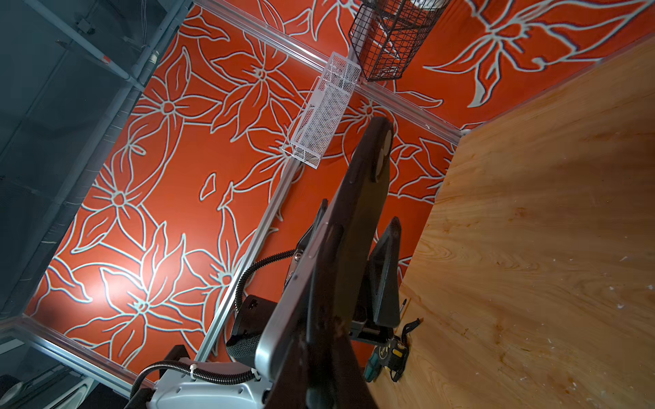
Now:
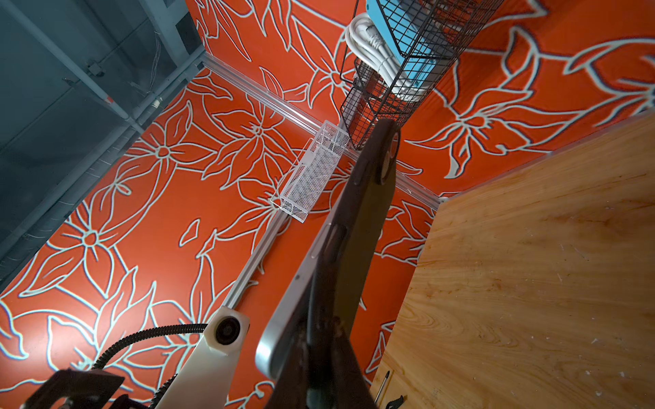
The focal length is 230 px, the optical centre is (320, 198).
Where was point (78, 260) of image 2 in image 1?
[112, 219]
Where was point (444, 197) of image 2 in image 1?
[466, 129]
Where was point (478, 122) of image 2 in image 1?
[512, 31]
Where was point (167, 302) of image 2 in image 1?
[198, 251]
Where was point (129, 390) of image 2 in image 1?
[179, 322]
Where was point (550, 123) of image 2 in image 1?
[605, 21]
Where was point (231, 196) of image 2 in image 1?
[242, 148]
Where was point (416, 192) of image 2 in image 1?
[435, 127]
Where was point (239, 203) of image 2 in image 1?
[251, 154]
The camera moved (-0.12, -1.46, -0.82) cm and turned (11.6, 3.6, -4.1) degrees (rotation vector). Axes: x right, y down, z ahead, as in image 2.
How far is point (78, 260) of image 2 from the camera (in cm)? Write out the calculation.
Match in image 1: (112, 219)
Lens distortion: small
With the camera's turn undone = (112, 219) rotated by (-11.6, -3.6, 4.1) degrees = (73, 253)
Disparity in y = 253 - 260 = -7 px, too small to triangulate
Depth ≈ 62.1 cm
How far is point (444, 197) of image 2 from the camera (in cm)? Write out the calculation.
Match in image 1: (466, 129)
Lens distortion: small
With the camera's turn undone = (466, 129) rotated by (-11.6, -3.6, 4.1) degrees = (445, 188)
Disparity in y = 188 - 197 = -9 px, too small to triangulate
Depth ≈ 75.6 cm
